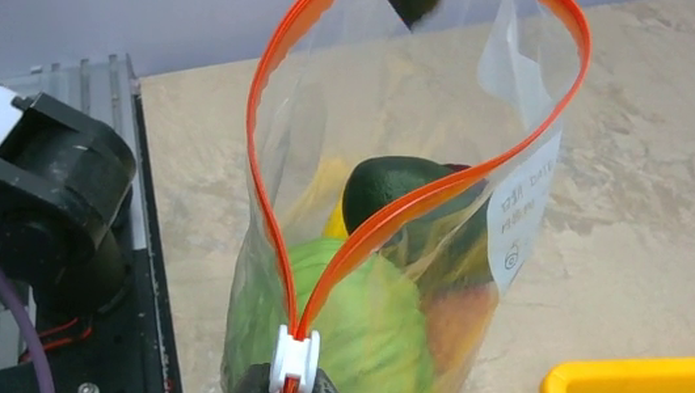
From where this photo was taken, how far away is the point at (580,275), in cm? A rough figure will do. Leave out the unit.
44

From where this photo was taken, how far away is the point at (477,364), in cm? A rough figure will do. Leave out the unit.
38

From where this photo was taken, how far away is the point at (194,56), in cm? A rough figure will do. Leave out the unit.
62

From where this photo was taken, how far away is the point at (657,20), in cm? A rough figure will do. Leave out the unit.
70

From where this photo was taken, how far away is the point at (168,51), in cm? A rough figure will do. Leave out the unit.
61

